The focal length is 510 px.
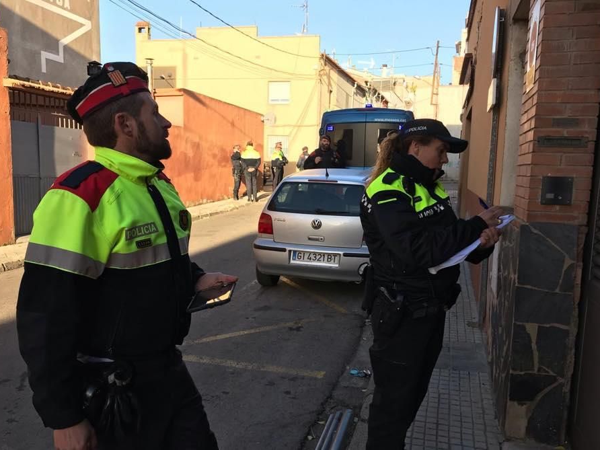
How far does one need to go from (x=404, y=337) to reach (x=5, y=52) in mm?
9131

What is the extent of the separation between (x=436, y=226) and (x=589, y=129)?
1.12 m

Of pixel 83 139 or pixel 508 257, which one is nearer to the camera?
pixel 508 257

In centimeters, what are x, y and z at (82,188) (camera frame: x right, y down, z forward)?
(-68, -12, 159)

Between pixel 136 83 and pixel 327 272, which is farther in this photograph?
pixel 327 272

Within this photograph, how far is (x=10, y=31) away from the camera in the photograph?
14.8 m

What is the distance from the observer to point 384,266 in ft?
8.17

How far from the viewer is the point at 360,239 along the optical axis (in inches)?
235

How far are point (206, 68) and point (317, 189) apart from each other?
27.5 metres

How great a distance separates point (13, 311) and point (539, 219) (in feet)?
18.2

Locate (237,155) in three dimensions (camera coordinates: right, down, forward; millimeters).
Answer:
(-2191, -2462, 17877)

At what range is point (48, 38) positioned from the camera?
53.7 feet

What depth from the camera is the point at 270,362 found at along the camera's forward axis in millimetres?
4479

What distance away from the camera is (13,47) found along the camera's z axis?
14.9 meters

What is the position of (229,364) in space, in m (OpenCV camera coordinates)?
(-0.61, 1.21, 4.40)

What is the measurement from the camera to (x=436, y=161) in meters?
2.49

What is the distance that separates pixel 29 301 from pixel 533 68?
9.48 feet

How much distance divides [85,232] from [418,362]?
164 centimetres

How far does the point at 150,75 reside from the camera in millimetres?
16868

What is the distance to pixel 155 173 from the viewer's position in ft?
6.03

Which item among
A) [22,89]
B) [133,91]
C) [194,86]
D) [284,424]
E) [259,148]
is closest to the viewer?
[133,91]

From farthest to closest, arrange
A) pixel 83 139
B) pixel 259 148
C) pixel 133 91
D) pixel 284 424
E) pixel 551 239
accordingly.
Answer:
1. pixel 259 148
2. pixel 83 139
3. pixel 284 424
4. pixel 551 239
5. pixel 133 91

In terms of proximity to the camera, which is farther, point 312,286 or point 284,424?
point 312,286
